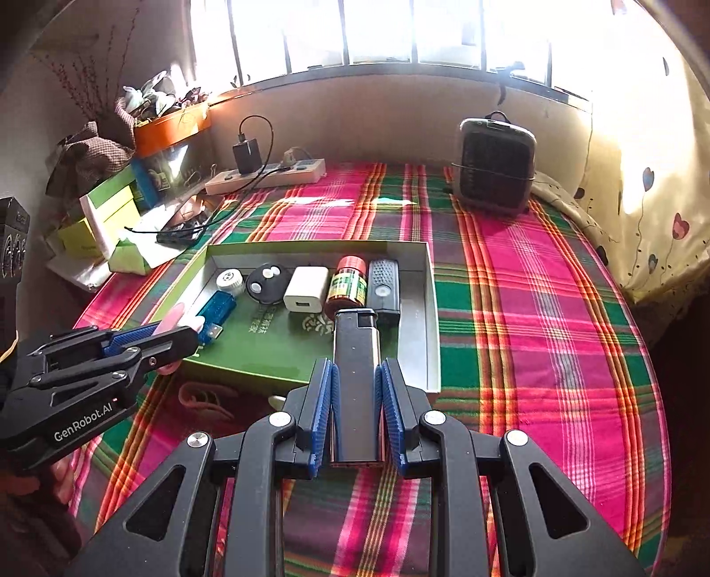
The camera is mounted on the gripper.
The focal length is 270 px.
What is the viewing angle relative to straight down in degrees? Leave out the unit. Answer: 46
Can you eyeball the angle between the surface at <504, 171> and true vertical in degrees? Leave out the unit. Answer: 5
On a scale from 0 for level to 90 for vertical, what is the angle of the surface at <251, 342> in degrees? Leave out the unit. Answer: 0
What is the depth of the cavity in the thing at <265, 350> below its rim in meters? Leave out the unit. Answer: 0.033
